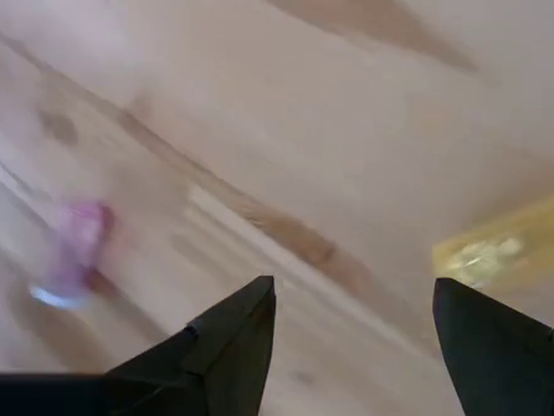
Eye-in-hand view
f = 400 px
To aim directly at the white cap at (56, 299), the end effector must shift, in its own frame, down.
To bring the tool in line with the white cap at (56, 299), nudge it left.
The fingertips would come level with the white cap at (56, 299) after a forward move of 14.0 centimetres.
